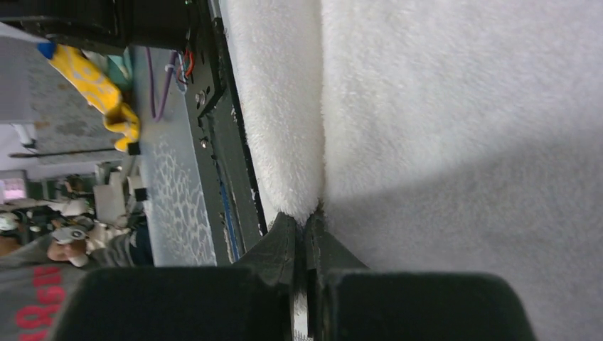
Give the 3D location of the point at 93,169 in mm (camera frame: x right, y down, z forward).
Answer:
(-1318, -31, 1910)

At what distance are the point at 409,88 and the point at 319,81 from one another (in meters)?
0.038

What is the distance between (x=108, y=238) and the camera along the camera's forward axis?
38.53 inches

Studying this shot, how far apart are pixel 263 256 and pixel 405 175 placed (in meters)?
0.071

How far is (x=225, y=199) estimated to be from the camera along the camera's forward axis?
0.317 metres

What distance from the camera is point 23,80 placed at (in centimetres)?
167.9

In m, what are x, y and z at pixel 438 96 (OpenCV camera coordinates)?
(0.050, -0.029, 0.115)

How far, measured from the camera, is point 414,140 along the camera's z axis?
0.401 ft

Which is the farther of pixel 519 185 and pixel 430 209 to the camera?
pixel 430 209

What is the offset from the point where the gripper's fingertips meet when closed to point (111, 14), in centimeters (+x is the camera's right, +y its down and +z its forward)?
(-16.6, -15.6, 11.5)

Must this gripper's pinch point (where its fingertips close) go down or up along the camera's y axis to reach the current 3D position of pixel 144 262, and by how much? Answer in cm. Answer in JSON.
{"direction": "down", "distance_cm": 22.4}

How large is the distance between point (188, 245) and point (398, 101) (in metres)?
0.400

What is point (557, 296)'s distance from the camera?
0.306ft

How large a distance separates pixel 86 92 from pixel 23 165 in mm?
2332

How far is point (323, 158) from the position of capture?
0.137 meters

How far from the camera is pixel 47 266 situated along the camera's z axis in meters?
1.033

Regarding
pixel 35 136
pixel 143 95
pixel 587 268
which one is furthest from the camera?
pixel 35 136

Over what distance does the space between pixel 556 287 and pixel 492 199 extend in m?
0.031

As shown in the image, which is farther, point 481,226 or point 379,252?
point 379,252

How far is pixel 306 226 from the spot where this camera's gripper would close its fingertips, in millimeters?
36

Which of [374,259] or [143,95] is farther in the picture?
[143,95]

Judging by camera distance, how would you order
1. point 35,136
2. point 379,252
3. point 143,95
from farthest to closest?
point 35,136 → point 143,95 → point 379,252

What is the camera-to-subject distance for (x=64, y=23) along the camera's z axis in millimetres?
247

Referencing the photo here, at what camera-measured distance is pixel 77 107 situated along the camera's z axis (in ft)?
5.726

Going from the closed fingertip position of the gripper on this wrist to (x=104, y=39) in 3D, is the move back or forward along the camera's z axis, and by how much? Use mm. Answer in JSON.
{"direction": "forward", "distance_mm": 121}

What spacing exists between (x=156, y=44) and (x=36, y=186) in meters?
2.902

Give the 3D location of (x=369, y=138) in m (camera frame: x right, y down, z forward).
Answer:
(0.028, -0.015, 0.131)
